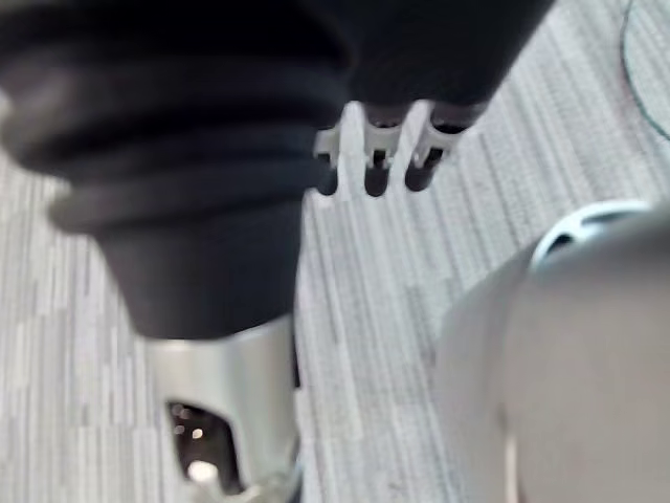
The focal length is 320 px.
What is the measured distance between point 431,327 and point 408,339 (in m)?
0.04

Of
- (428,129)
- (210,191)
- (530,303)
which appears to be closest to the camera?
(210,191)

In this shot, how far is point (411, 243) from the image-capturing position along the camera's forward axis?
579 mm

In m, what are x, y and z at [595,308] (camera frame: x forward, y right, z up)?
(0.123, 0.107, -0.018)

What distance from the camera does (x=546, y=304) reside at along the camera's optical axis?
0.513ft

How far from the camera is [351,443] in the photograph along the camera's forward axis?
54.1 cm

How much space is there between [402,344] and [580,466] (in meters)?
0.42

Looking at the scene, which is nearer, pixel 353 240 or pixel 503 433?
pixel 503 433

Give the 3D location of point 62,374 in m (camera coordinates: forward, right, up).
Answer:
(0.955, -0.812, -0.343)

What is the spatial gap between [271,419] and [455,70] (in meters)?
0.08

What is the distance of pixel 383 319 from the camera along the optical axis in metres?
0.57

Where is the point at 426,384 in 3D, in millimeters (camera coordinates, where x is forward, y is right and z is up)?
(510, 164, -197)

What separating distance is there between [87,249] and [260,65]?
48.67 inches

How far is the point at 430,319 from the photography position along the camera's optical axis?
53.2 centimetres

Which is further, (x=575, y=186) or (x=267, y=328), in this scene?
(x=575, y=186)

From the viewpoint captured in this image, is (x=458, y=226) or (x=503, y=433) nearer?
(x=503, y=433)

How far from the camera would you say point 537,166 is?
512 millimetres

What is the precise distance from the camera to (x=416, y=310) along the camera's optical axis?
54.7cm

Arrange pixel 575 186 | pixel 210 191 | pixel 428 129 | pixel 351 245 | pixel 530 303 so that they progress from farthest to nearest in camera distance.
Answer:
pixel 351 245 → pixel 575 186 → pixel 530 303 → pixel 428 129 → pixel 210 191

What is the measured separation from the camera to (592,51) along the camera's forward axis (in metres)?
0.51

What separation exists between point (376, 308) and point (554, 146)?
15.69 inches

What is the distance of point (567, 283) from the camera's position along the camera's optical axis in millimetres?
142

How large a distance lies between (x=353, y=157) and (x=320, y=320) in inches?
14.12
